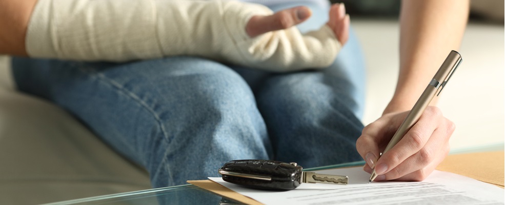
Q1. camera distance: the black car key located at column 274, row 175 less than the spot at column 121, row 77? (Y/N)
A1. Y

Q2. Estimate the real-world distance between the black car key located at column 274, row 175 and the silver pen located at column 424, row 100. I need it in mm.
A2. Somewhere around 155 mm.

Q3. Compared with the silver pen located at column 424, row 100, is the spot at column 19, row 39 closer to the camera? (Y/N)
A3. N

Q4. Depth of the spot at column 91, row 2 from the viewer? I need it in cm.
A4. It's roughly 97.4 cm from the lens.

